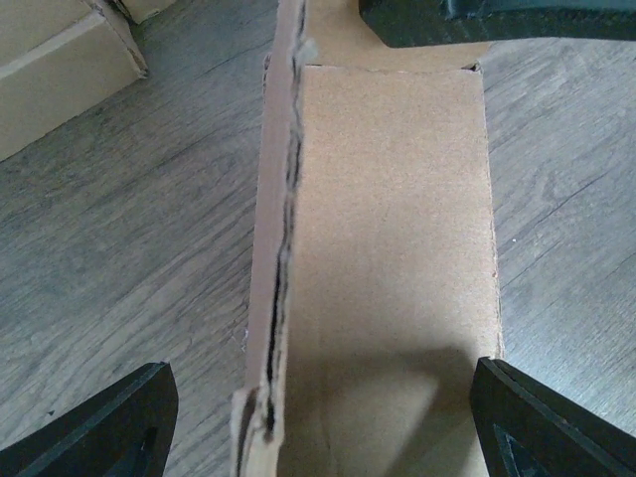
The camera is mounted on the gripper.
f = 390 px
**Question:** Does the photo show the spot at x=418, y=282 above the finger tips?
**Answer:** yes

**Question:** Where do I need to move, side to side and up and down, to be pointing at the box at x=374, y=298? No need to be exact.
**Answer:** 12 millimetres right; 18 millimetres up

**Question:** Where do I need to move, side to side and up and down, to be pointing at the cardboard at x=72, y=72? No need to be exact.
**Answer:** 166 millimetres left; 66 millimetres up

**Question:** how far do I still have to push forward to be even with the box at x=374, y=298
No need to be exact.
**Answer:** 10 millimetres

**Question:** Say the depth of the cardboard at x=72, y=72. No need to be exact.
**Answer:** 255 millimetres

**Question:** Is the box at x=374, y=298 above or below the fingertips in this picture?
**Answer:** above

